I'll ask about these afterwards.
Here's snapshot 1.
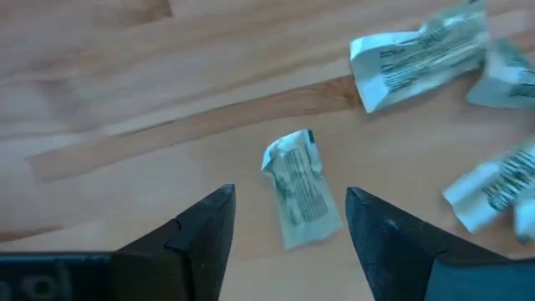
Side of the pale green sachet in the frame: right.
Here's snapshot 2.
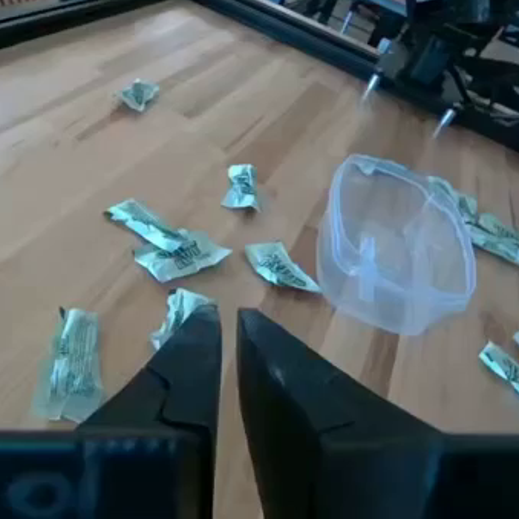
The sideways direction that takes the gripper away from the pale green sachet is right.
